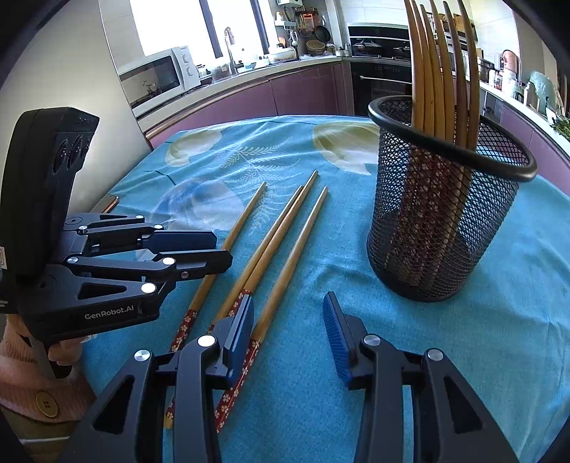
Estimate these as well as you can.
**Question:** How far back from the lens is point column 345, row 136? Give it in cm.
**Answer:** Around 24.6 centimetres.

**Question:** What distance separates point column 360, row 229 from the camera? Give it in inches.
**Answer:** Around 6.2 inches.

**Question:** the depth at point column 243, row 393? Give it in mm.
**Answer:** Around 98 millimetres.

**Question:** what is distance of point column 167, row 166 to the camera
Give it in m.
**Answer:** Around 0.317 metres.

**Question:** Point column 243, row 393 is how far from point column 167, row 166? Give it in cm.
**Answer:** Around 35.7 centimetres.

